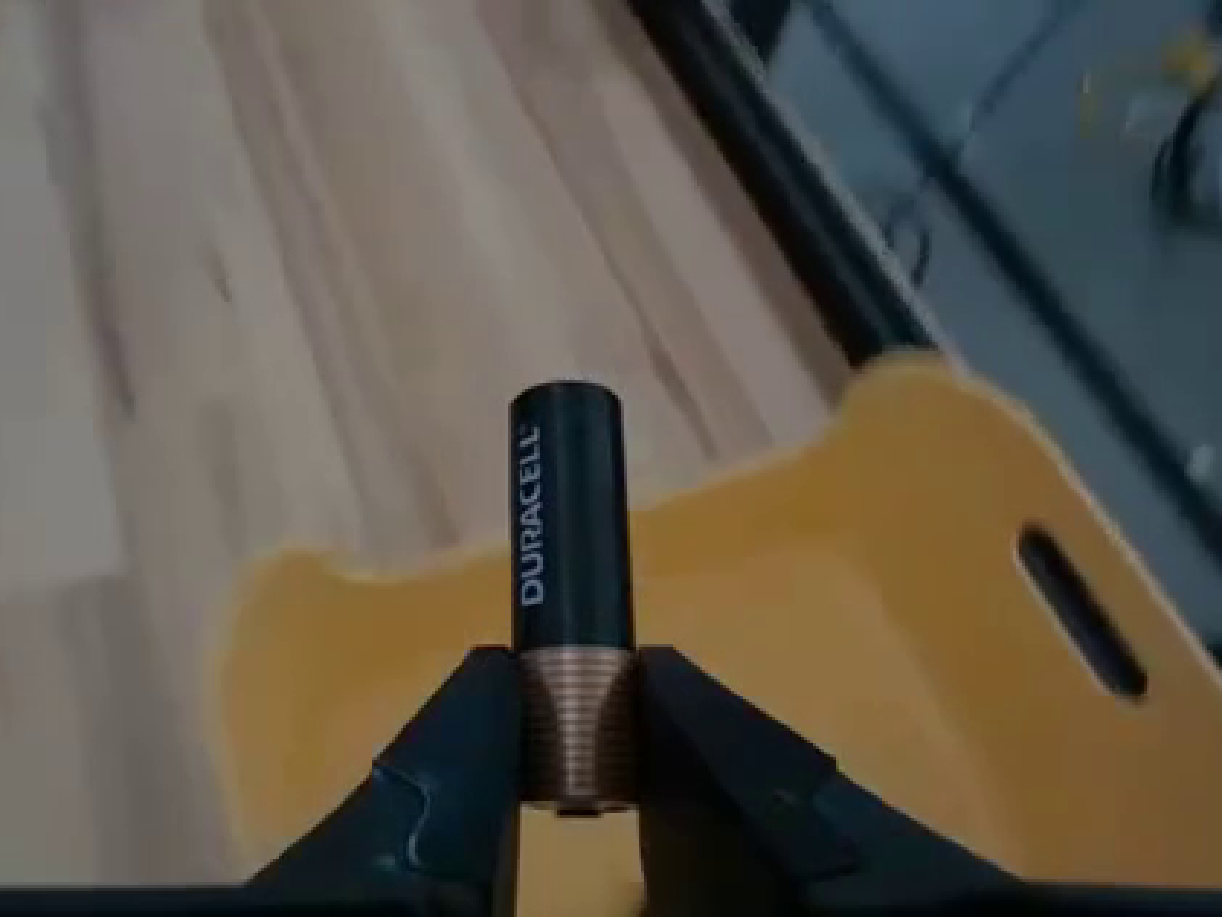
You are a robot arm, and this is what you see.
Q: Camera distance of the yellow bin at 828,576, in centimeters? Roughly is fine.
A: 29 cm
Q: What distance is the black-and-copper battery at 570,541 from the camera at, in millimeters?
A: 104 mm
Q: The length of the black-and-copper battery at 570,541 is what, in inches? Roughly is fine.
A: 2 in
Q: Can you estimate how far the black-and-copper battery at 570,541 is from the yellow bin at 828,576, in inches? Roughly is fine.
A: 8 in
